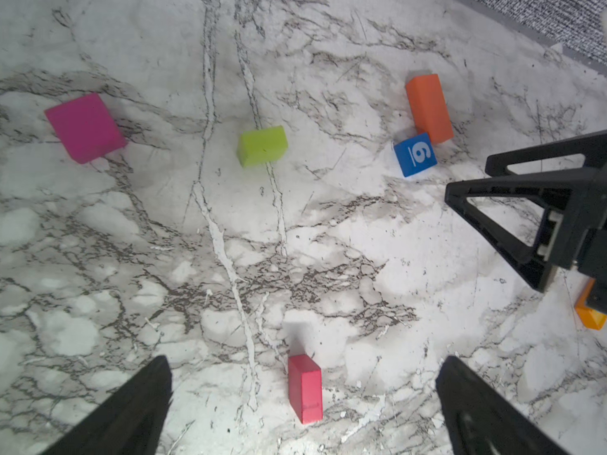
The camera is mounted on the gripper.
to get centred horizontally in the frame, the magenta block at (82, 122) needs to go right.
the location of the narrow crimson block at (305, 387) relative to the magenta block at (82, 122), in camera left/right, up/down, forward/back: 13.5cm right, 15.8cm down and 1.3cm forward
